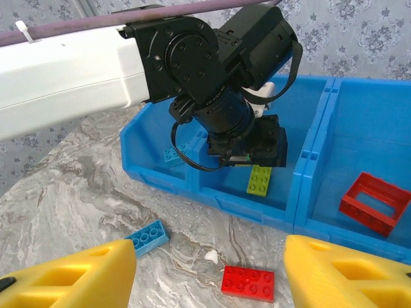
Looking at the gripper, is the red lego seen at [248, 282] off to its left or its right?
Right
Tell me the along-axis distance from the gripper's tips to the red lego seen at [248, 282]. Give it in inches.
5.6 in
